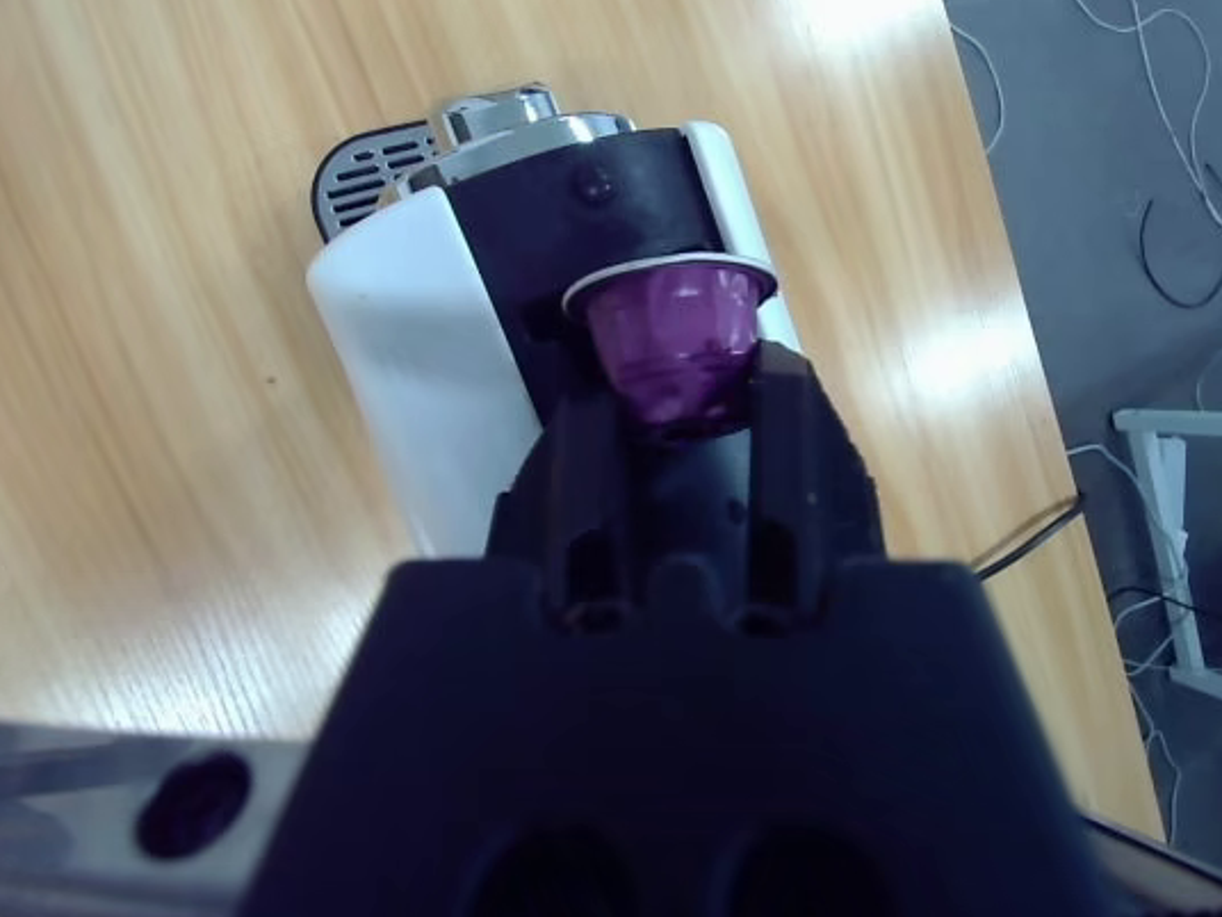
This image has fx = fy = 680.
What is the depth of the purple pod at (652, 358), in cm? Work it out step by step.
Real size: about 2.8 cm
Edge pixels: (636, 419), (680, 256)
Apparent size = sqrt((680 - 636)^2 + (419 - 256)^2) = 169 px
Distance from the camera = focal length * real size / apparent size = 680 * 2.8 / 169 = 11.3 cm
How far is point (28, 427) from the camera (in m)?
0.258
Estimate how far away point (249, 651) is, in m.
0.289
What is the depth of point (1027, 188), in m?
1.535
